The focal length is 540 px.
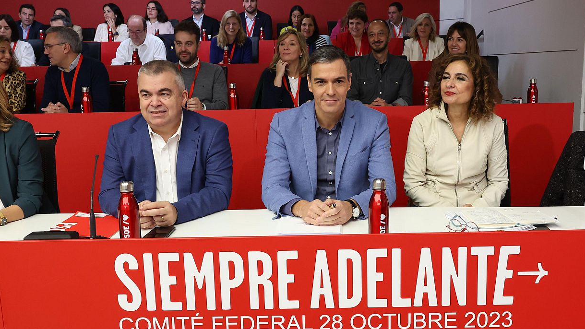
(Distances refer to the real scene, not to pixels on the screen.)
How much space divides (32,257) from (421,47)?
5.77m

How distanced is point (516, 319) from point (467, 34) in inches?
148

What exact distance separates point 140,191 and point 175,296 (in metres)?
0.87

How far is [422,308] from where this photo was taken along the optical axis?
1.49 meters

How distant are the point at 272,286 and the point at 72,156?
2.40 meters

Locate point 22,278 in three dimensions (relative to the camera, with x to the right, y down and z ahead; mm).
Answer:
(-734, 311, 1496)

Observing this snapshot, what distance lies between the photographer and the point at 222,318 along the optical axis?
1.51 metres

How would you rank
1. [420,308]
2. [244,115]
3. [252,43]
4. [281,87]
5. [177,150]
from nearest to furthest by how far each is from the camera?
[420,308] → [177,150] → [244,115] → [281,87] → [252,43]

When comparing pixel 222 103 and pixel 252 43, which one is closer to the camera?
pixel 222 103

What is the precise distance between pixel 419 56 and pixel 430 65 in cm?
134

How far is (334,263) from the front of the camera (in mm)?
1470

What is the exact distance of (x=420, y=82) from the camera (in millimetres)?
5310

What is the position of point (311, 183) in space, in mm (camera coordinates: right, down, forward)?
(81, 80, 2281)

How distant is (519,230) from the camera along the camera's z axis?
152cm

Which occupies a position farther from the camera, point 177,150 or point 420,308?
point 177,150

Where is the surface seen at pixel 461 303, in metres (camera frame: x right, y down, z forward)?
(0.47, 0.38, 1.49)

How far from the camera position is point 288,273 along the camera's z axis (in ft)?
4.86

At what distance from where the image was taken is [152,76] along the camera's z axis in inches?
85.1

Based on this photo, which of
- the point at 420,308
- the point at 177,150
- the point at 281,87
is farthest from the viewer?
the point at 281,87

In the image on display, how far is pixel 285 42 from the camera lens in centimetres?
421

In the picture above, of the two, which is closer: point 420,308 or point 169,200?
point 420,308

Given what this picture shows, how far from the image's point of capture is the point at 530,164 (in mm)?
3536

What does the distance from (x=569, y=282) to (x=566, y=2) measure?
176 inches
